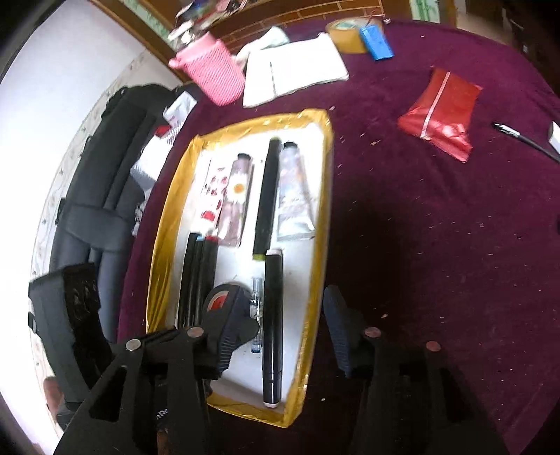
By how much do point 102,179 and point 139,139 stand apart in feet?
0.981

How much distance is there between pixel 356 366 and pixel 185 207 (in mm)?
258

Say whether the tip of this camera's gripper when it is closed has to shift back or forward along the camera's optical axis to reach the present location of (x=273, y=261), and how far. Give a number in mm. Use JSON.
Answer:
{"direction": "forward", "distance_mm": 60}

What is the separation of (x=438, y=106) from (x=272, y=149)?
7.94 inches

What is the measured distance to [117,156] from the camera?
2.734 ft

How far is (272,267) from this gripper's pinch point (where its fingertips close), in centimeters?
6.0

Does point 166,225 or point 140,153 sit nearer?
point 166,225

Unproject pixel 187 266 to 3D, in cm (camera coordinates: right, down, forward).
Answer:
(-11.0, 3.5, 23.4)

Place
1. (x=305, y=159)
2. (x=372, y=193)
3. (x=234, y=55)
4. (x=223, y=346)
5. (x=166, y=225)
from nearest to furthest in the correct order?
1. (x=223, y=346)
2. (x=372, y=193)
3. (x=305, y=159)
4. (x=166, y=225)
5. (x=234, y=55)

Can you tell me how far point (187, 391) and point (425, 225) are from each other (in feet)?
0.653

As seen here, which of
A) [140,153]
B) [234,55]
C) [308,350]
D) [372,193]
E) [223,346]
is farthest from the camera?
[140,153]

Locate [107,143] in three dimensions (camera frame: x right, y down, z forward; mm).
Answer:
(-933, -501, 793)

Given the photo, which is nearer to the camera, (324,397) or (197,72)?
(324,397)

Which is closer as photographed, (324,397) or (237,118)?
(324,397)

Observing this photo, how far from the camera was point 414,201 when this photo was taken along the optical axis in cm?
16.9

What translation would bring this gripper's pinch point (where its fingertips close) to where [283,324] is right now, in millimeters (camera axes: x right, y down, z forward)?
(1, 42, 52)

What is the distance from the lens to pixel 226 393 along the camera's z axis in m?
0.165

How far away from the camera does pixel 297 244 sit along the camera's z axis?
7.79 inches

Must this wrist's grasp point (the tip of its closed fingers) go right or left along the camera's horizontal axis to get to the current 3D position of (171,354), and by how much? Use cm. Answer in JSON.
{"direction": "left", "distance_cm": 4.3}

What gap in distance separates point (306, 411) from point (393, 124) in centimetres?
31.1

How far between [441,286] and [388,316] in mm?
53

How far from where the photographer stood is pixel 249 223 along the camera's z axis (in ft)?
0.750

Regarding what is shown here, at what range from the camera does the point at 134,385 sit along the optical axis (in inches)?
1.76

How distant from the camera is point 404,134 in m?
0.189

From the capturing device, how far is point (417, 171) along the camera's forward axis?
0.570 ft

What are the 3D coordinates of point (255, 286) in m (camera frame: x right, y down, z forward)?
(-0.025, 0.047, 0.202)

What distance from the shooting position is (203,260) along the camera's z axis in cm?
22.7
